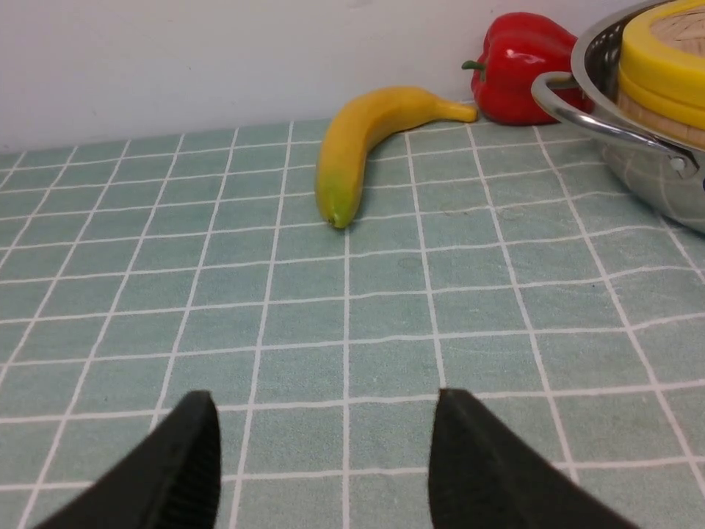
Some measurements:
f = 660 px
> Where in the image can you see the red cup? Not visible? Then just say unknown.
unknown
> Find the pot and give the pixel. Not visible? Then just say unknown.
column 683, row 176
